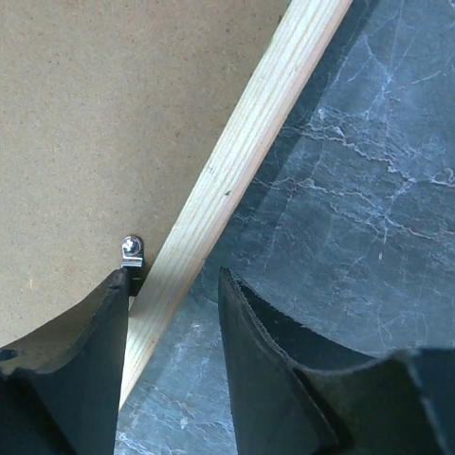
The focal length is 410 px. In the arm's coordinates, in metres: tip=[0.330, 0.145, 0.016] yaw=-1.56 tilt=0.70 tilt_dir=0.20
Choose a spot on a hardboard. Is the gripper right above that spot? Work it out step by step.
Hardboard: pixel (0, 127)
Spot straight below the gripper: (174, 276)
Error right in the picture: about -0.065 m
Error up in the picture: about 0.054 m
Picture right, in the arm's axes = (cos(yaw), sin(yaw)) = (cos(-1.56), sin(-1.56)) = (0.011, -1.000)
Picture up, in the arm's axes = (-sin(yaw), cos(yaw)) = (1.000, 0.011)
Move = error right * picture right + error up * picture up = -0.065 * (0.011, -1.000) + 0.054 * (1.000, 0.011) = (0.053, 0.066) m
Target = tip + move = (0.330, 0.145) + (0.053, 0.066) = (0.383, 0.211) m
Length of the move = sqrt(0.053^2 + 0.066^2) = 0.085 m
Lined up (within 0.02 m)? 0.085 >= 0.02, so no
